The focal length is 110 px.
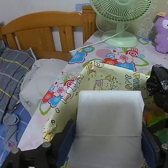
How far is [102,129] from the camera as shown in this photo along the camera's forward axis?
0.336ft

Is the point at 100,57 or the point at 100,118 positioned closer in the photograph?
the point at 100,118

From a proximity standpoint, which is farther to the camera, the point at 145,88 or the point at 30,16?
the point at 30,16

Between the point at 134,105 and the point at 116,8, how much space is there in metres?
0.341

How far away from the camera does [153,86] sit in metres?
0.112

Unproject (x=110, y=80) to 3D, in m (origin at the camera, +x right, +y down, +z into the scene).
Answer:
(0.049, -0.006, 0.209)

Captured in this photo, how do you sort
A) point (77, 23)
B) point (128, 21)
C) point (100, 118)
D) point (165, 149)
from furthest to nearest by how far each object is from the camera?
point (77, 23), point (128, 21), point (100, 118), point (165, 149)

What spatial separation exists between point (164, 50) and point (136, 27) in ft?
0.679

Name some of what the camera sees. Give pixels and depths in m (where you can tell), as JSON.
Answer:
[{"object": "green desk fan", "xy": [120, 6], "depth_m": 0.292}, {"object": "wooden headboard", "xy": [44, 32], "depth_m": 0.696}, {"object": "pale yellow cartoon-printed box", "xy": [68, 97], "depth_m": 0.162}, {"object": "grey plaid pillow", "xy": [1, 78]}, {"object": "white foam block", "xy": [109, 130], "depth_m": 0.100}]

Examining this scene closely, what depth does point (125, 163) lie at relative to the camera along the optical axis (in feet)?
0.274

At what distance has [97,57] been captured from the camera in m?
0.393

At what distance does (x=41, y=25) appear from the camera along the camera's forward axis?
2.170 feet

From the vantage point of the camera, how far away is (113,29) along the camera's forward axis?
56.5 centimetres

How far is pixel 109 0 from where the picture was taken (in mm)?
289

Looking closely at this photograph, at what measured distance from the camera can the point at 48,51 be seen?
810 millimetres

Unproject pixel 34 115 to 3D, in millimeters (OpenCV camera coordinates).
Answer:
(-124, 72, 252)

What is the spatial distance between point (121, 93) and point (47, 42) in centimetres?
77.0

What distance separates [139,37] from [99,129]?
58.7 centimetres
